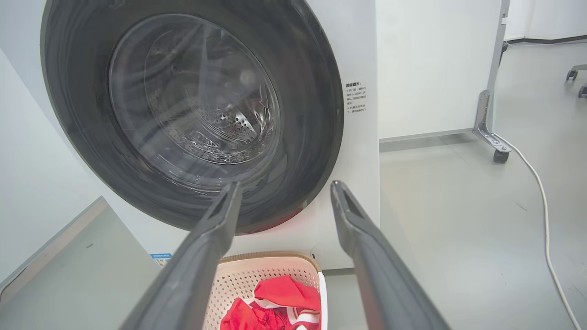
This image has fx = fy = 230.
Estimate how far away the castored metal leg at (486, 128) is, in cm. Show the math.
True span ≈ 25.7 cm
Endpoints: (477, 103), (500, 163)
Span in the image = √((500 − 477)² + (163 − 103)²) = 64 px
Depth = focal length × true span / span in the image = 230 × 25.7 / 64 = 92.4 cm
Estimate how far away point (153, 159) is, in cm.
45.3
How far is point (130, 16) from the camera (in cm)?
29.2
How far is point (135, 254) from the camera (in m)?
0.845
